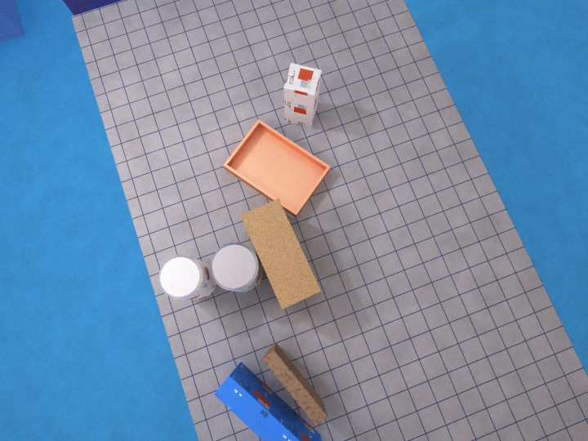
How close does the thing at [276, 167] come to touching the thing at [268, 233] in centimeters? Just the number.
0.7
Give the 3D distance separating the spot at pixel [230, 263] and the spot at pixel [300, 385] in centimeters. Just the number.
20.8
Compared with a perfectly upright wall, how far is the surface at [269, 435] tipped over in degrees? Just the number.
90
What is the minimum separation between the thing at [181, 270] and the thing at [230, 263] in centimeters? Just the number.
0.9
